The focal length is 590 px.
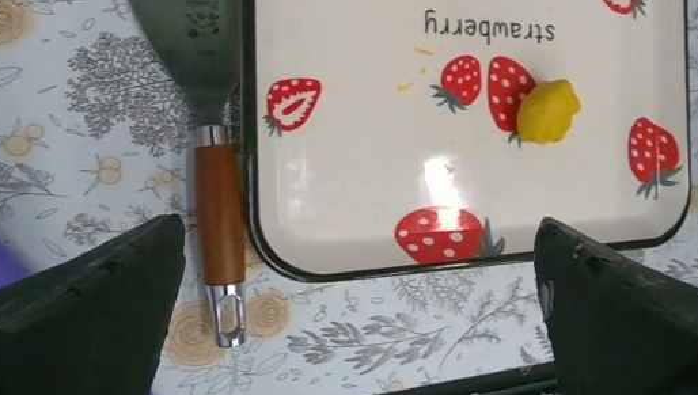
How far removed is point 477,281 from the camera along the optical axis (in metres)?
0.41

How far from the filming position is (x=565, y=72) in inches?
16.66

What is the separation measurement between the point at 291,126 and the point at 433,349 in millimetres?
179

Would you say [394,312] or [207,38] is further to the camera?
[394,312]

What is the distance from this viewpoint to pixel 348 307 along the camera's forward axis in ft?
1.24

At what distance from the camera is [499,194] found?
409mm

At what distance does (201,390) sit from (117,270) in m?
0.26

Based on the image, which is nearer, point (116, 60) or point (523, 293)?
point (116, 60)

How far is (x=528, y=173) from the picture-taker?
0.42m

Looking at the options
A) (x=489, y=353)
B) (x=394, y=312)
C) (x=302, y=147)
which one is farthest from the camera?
(x=489, y=353)

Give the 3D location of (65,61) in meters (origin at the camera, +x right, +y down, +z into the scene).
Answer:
(-0.151, -0.073, 0.310)

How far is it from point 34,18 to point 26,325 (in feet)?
0.90

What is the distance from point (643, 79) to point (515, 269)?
18.7 cm

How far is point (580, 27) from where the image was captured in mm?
426

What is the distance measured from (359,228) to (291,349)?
0.09m

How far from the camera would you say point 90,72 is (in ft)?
1.03

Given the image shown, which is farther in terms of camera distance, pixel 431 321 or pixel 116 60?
pixel 431 321

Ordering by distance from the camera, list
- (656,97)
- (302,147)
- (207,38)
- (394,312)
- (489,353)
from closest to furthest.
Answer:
1. (207,38)
2. (302,147)
3. (394,312)
4. (489,353)
5. (656,97)

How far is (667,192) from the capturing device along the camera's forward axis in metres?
0.46

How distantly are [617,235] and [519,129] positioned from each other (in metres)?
0.13

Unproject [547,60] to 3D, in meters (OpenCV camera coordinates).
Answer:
(0.146, -0.100, 0.417)

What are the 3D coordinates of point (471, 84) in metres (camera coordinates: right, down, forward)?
(0.085, -0.078, 0.396)

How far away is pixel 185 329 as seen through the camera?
0.34m
